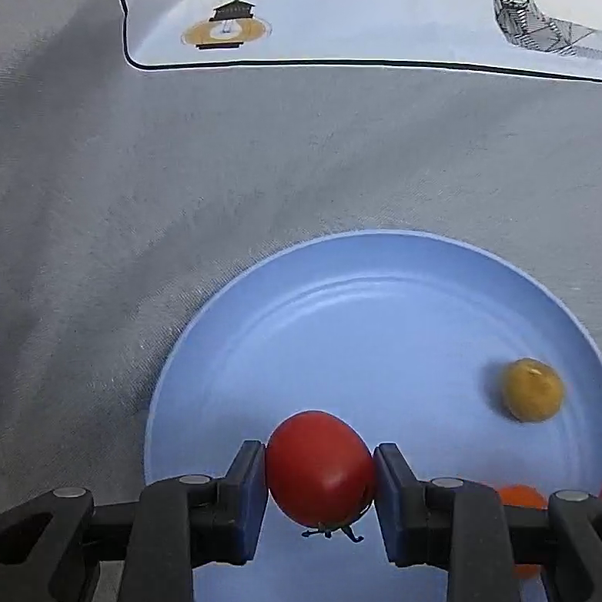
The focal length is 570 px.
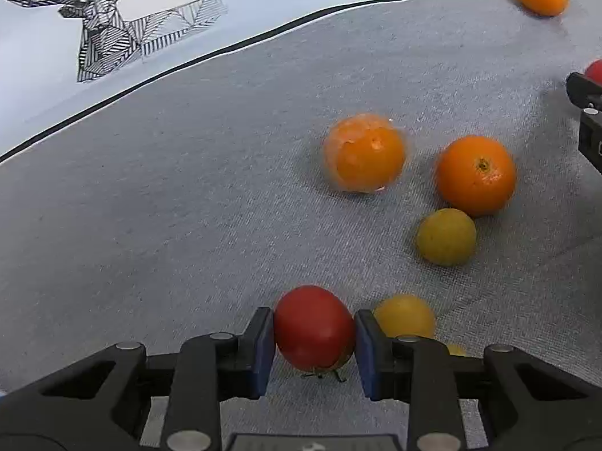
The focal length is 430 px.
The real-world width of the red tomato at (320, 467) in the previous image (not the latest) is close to 1.2 inches.
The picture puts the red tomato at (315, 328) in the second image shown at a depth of 5.3 inches.
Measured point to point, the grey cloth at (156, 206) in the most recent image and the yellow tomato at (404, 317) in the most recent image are 5.4 inches apart.
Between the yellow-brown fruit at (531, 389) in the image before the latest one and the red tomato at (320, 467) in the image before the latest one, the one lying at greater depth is the yellow-brown fruit.
